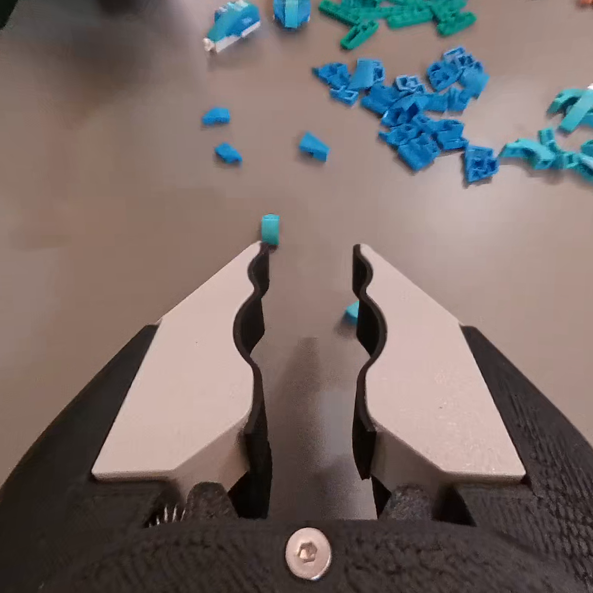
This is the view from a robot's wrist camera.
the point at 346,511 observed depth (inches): 5.7
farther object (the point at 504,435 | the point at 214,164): point at 214,164
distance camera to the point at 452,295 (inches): 7.1
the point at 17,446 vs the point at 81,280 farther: point at 81,280
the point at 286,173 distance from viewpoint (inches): 8.2
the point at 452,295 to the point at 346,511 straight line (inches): 4.0
